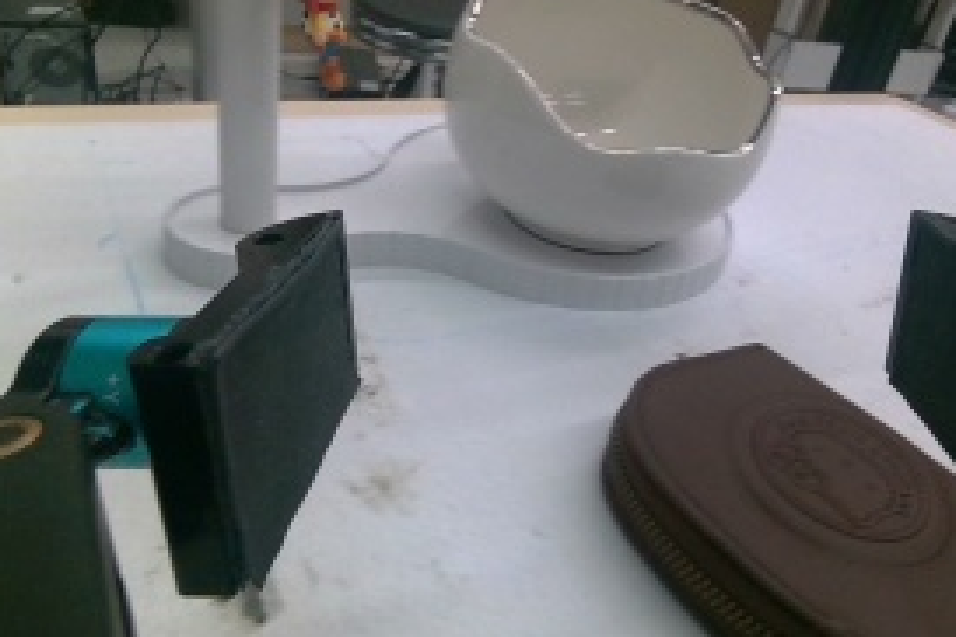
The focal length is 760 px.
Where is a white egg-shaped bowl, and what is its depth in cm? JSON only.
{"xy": [611, 89], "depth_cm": 36.3}
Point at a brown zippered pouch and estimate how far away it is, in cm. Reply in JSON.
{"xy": [821, 540], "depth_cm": 18.1}
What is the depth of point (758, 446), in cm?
20.6
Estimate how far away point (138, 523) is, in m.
0.183
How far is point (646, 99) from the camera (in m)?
0.363
